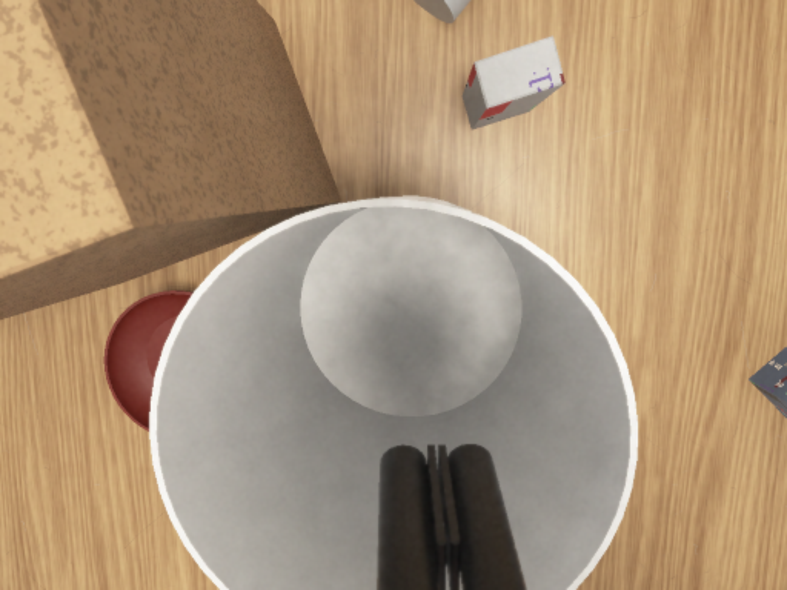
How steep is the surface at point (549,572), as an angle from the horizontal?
90°
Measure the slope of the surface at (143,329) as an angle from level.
34°
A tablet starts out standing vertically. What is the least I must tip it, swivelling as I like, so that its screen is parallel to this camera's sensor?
80°
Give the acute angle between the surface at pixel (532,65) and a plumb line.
90°
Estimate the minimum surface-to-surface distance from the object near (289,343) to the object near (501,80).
3.7 centimetres
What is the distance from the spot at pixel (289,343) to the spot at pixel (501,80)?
15.5 centimetres
